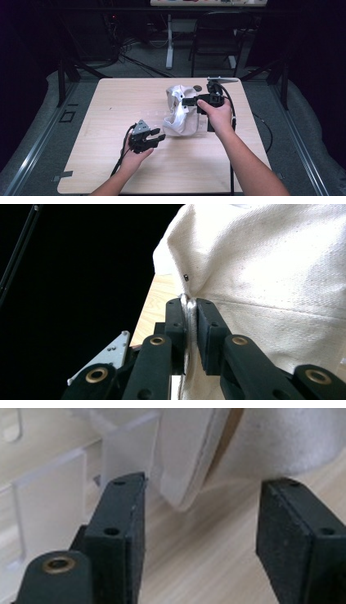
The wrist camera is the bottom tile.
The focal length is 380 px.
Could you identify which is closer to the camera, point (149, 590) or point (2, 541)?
point (2, 541)

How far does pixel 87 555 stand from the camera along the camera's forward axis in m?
0.081

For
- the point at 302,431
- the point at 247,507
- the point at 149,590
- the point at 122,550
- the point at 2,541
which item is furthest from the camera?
the point at 247,507

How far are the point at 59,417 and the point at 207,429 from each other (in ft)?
0.394

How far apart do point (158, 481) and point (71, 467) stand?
47 mm

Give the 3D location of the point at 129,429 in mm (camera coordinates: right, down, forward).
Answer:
(-17, -29, 148)

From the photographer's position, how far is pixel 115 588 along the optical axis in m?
0.083

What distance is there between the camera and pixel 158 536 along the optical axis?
8.12 inches

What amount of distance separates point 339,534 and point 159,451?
0.330ft

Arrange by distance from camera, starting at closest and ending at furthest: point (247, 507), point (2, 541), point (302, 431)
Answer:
point (302, 431)
point (2, 541)
point (247, 507)

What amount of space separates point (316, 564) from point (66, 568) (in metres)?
0.052

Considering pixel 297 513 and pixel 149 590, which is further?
pixel 149 590

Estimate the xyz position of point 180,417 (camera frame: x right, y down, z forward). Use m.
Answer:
(0.003, -0.034, 0.147)

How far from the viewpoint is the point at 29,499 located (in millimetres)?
134

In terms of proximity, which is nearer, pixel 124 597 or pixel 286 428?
pixel 124 597

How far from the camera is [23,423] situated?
196mm

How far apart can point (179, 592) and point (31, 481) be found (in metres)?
0.091

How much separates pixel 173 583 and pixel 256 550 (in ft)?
0.233

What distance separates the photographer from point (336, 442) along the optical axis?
0.377 feet

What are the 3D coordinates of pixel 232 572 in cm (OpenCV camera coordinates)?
(3.1, 3.5, 19.7)

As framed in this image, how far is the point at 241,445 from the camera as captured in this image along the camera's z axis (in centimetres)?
11.1

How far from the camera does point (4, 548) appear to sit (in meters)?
0.141

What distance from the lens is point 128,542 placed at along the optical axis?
8.2 centimetres
